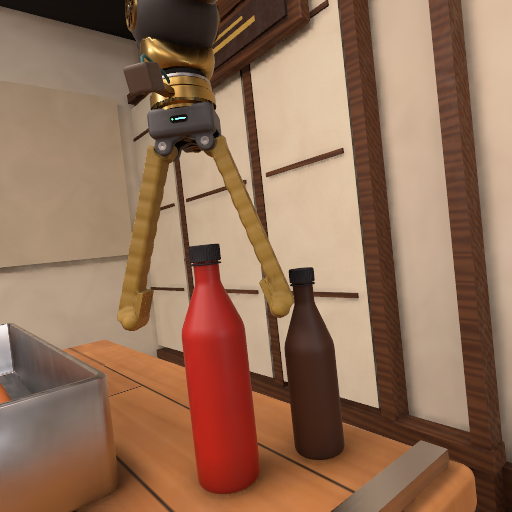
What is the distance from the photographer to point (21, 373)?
0.882 meters

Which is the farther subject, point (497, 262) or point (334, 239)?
point (334, 239)

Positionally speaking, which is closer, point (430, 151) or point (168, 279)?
point (430, 151)

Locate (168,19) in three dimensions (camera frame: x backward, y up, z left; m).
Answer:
(-0.381, 0.230, 0.085)

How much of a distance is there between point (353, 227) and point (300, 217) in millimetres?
352

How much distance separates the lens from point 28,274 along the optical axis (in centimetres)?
307.2

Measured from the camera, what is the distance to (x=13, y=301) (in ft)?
9.843

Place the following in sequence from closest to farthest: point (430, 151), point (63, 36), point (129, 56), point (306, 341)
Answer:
point (306, 341), point (430, 151), point (63, 36), point (129, 56)

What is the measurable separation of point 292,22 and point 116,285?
2553 millimetres

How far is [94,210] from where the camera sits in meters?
3.337

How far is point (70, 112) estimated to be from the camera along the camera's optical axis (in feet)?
10.673

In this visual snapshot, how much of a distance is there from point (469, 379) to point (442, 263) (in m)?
0.482

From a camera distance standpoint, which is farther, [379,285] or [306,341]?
[379,285]

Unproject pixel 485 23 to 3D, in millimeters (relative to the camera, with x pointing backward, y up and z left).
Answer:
(-1486, 882, -871)

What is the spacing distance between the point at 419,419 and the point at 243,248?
4.535 ft

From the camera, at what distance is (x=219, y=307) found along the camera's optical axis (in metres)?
0.411

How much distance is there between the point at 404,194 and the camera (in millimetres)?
1805

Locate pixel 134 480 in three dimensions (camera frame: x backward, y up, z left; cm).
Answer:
(-45.0, -25.8, 14.0)

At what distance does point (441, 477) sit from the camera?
396 millimetres

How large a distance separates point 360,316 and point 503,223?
2.382 ft

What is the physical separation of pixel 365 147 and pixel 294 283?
1.489 meters

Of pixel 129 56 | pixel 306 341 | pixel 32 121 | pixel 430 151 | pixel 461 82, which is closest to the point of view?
pixel 306 341

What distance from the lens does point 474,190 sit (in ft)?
4.977
